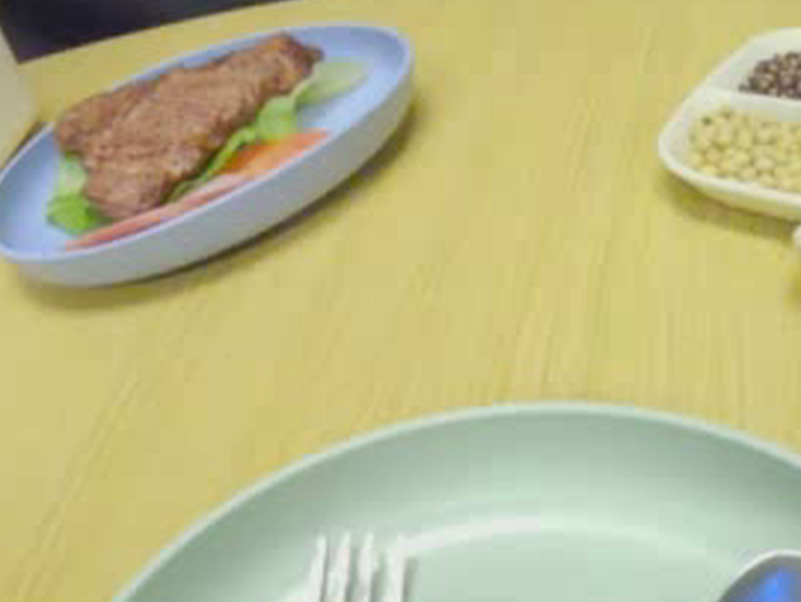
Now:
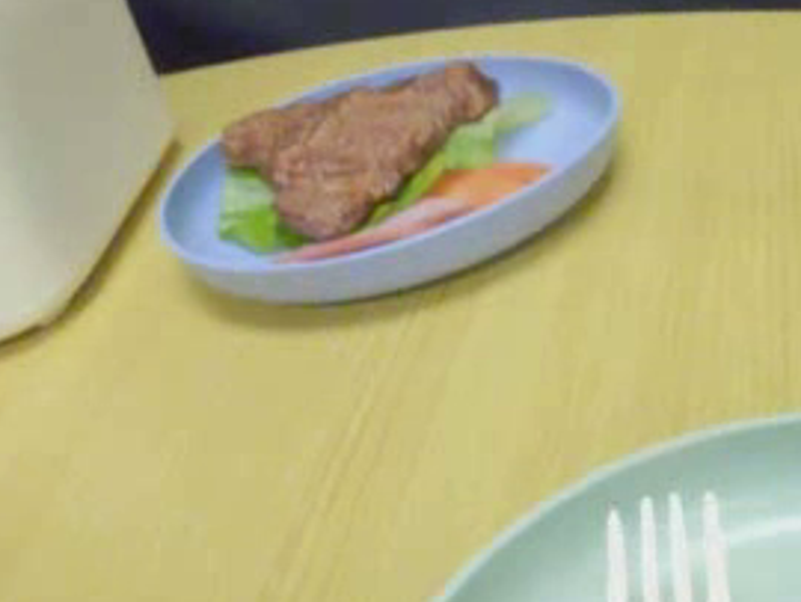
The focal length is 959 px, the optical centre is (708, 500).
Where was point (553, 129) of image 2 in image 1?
[359, 96]
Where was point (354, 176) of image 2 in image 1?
[156, 157]
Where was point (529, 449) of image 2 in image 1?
[253, 426]
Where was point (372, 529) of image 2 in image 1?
[108, 508]
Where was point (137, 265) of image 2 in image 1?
out of view
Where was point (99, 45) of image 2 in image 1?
out of view
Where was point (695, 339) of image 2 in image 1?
[433, 308]
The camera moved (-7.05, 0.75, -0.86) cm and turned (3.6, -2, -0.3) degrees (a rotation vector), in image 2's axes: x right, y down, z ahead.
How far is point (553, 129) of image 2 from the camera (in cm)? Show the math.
Same point in image 1: (359, 96)
Lens distortion: too large to triangulate
Estimated depth ≈ 37.8 cm
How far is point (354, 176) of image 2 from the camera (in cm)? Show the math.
Same point in image 1: (156, 157)
Lens distortion: too large to triangulate
Estimated depth ≈ 33.7 cm
